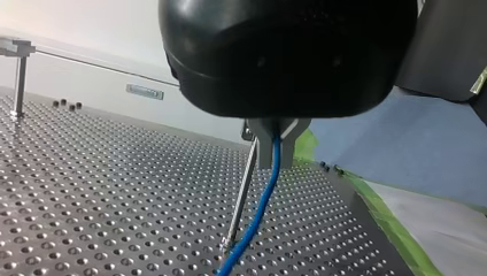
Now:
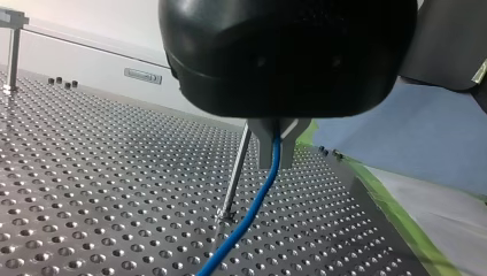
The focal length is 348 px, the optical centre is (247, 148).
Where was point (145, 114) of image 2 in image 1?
[149, 135]
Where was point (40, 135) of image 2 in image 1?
[48, 164]
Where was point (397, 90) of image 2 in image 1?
[395, 100]
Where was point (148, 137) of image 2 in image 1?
[153, 161]
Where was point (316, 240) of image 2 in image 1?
[319, 267]
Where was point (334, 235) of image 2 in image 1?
[337, 260]
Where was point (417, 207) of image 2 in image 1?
[418, 225]
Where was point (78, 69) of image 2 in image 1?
[80, 89]
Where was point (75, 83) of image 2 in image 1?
[79, 105]
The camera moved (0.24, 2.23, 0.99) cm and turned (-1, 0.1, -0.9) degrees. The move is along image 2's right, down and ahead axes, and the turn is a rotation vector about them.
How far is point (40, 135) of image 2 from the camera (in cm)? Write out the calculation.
Same point in image 1: (48, 164)
Lens distortion: small
Without the rotation = (48, 164) rotated by (1, -0.1, 0.9) degrees = (47, 155)
Shift in y = 155 − 135 = 20 px
Pixels from centre = 155 − 148 = 7 px
Depth = (focal length × move down − pixels from centre × move ahead) ÷ shift = (348 × 2.23 − 7 × 0.99) ÷ 20 = (776.04 − 6.93) ÷ 20 = 769.11 ÷ 20 = 38.5 cm
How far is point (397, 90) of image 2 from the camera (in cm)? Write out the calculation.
Same point in image 1: (395, 100)
Lens distortion: small
Without the rotation = (395, 100) rotated by (1, -0.1, 0.9) degrees = (395, 96)
Shift in y = 96 − 90 = 6 px, too small to triangulate
Estimated depth ≈ 110.2 cm
